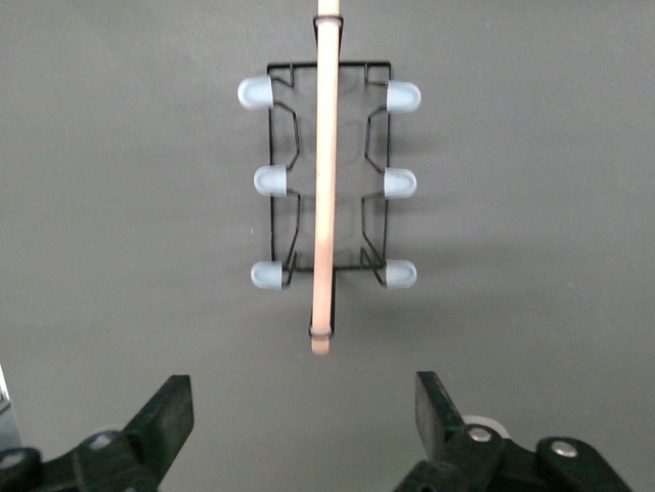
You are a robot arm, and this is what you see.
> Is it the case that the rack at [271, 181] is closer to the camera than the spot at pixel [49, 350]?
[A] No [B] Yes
[B]
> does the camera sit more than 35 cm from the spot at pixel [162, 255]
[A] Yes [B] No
[A]
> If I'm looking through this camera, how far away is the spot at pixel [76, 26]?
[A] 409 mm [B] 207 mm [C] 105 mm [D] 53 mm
[A]
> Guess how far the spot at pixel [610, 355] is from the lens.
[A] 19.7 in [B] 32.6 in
[A]
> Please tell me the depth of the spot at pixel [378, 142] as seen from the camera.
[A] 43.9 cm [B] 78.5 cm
[A]
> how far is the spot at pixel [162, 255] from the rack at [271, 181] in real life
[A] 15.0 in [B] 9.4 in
[B]
